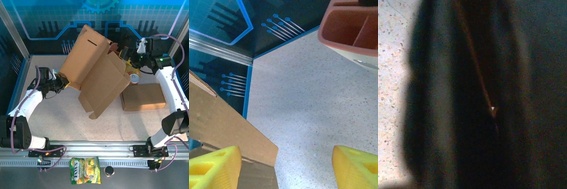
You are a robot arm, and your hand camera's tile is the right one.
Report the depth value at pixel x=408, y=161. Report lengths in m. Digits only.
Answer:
0.25
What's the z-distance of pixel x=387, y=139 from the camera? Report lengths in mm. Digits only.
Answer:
236
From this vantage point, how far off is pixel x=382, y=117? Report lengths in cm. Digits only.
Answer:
23
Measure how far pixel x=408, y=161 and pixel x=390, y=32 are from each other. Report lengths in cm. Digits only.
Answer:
15
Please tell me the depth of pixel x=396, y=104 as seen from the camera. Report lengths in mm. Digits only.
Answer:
239
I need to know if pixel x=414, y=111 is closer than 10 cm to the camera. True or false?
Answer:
false
